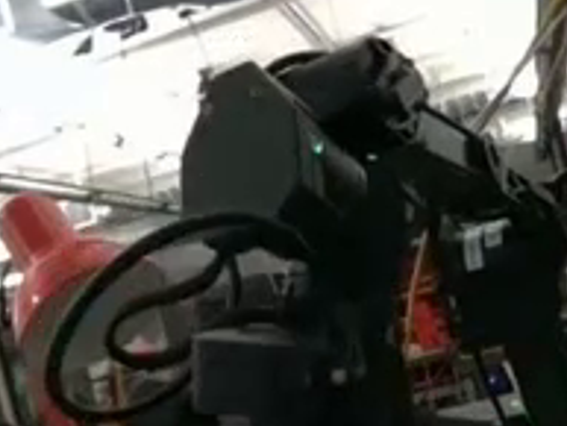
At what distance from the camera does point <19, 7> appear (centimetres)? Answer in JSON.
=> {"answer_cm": 434.0}
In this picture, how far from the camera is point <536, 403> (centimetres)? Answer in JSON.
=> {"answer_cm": 70.2}
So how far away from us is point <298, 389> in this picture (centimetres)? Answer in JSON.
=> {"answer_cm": 40.5}
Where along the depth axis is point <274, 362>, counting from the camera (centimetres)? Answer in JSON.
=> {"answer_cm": 40.2}
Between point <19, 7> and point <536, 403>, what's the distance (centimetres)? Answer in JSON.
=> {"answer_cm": 401.3}
